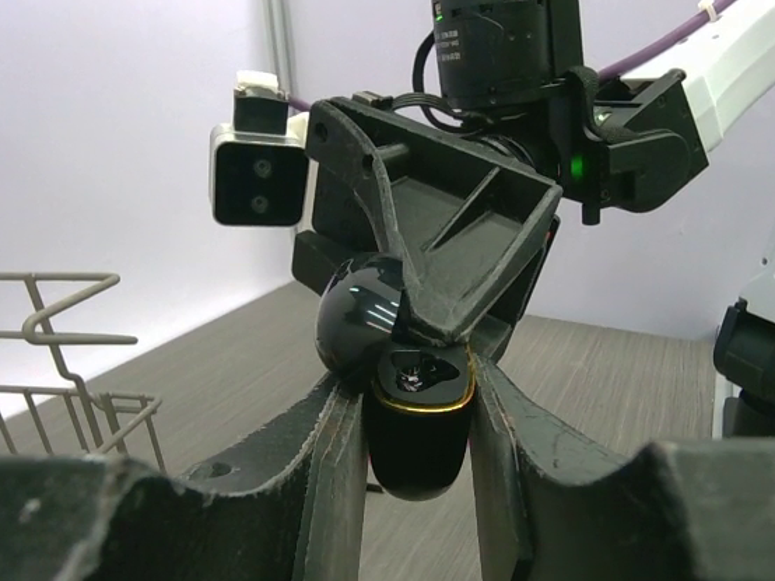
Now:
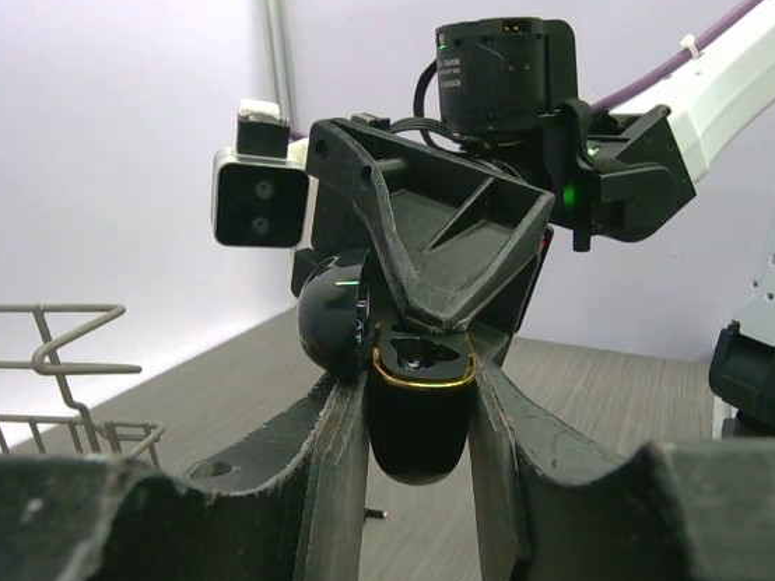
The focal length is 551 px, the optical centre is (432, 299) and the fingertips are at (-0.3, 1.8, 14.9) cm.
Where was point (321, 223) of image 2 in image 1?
[321, 205]
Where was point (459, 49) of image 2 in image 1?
[457, 20]
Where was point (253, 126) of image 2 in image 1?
[251, 101]
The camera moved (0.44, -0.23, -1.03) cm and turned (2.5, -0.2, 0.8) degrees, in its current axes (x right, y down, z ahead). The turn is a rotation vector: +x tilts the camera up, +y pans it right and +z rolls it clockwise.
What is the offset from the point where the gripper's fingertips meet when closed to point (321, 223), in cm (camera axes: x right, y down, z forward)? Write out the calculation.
Match in image 1: (321, 205)
Lens distortion: small
With the camera's turn undone = (321, 205) rotated by (-2.5, 0.2, -0.8) degrees = (323, 231)
Parallax in y = 231 - 223 = 8 px, too small to triangulate
Depth by eye ≈ 24.1 cm
Right of the camera = (x - centre x) · depth / focal length = (321 - 432) · 24.1 / 551 = -4.9 cm
Down from the camera = (y - centre y) · depth / focal length = (223 - 299) · 24.1 / 551 = -3.3 cm
From the fingertips = (right, down, depth) - fingertips = (-4.9, -3.3, 24.1) - (-0.3, 1.8, 14.9) = (-4.6, -5.1, 9.2) cm
Between the fingers? no
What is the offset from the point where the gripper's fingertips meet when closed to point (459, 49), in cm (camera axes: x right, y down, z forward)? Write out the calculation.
Match in image 1: (457, 20)
Lens distortion: too large to triangulate
Depth by eye ≈ 26.0 cm
Right of the camera = (x - centre x) · depth / focal length = (459 - 432) · 26.0 / 551 = 1.3 cm
Down from the camera = (y - centre y) · depth / focal length = (49 - 299) · 26.0 / 551 = -11.8 cm
From the fingertips = (right, down, depth) - fingertips = (1.3, -11.8, 26.0) - (-0.3, 1.8, 14.9) = (1.6, -13.6, 11.1) cm
Between the fingers? no
